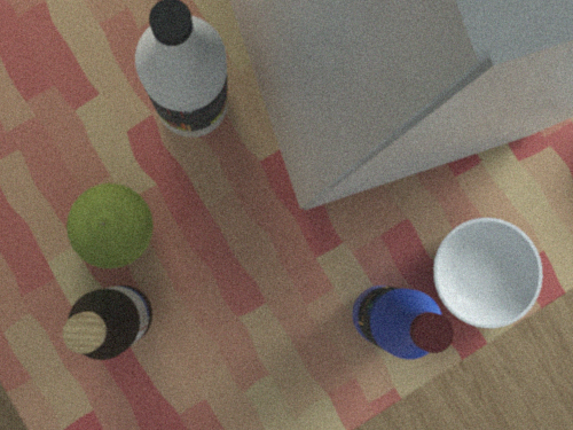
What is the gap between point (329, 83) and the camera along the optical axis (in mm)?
473

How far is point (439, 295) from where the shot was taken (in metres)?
0.848

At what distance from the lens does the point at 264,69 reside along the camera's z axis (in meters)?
0.780

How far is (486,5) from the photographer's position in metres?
0.237

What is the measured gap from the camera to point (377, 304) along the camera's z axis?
750 mm

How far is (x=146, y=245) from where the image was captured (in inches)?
32.32

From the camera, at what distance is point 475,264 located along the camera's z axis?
2.895 ft

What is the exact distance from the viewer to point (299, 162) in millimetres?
745
